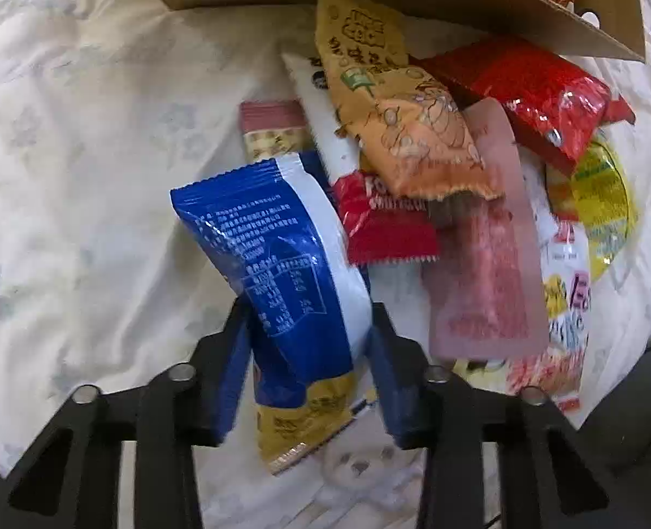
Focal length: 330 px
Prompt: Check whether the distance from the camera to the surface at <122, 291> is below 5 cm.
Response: No

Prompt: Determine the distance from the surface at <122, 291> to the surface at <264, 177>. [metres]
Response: 0.077 m

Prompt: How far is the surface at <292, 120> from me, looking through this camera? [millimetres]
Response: 130 mm

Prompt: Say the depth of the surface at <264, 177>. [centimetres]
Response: 10.5 cm

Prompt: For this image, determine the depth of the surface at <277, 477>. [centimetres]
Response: 13.2 cm

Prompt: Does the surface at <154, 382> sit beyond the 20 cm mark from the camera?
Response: No

